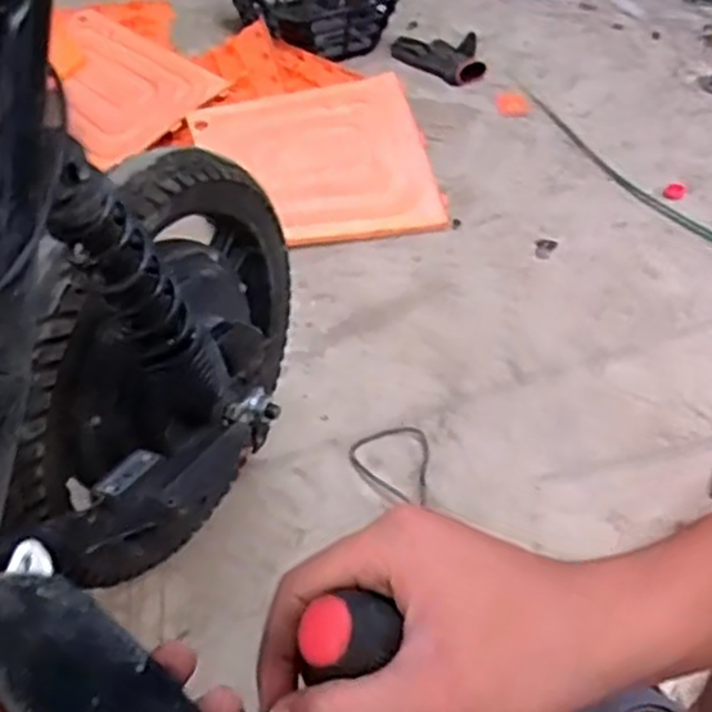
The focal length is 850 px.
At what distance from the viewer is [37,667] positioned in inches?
10.20

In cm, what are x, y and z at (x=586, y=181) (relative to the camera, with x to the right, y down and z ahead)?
(36.0, -27.2, 133.5)

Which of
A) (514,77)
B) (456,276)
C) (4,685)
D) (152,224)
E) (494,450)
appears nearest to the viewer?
(4,685)

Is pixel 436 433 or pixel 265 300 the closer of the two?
pixel 265 300

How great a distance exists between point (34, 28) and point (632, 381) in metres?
0.826

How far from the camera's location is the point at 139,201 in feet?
2.016

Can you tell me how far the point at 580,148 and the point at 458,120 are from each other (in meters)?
0.210

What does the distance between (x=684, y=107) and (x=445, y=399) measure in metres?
0.855

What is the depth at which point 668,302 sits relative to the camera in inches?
44.29

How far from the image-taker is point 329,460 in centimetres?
91.9

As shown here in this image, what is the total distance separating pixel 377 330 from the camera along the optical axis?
1.088 m

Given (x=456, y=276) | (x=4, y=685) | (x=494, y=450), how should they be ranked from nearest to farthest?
1. (x=4, y=685)
2. (x=494, y=450)
3. (x=456, y=276)

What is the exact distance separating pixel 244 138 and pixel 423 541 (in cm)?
102.2

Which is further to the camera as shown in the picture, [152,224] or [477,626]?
[152,224]

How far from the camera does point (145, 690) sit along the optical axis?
0.868 feet

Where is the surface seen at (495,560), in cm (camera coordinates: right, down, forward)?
(4.5, 6.6, 27.4)

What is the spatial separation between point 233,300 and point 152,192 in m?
0.145

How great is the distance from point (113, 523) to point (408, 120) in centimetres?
85.9

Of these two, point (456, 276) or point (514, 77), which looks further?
point (514, 77)

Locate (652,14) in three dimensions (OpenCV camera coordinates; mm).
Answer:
(627, -722, 1816)

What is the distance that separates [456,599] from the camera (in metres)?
0.259

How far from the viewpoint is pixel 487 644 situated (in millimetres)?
252

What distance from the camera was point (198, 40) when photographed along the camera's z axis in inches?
68.36
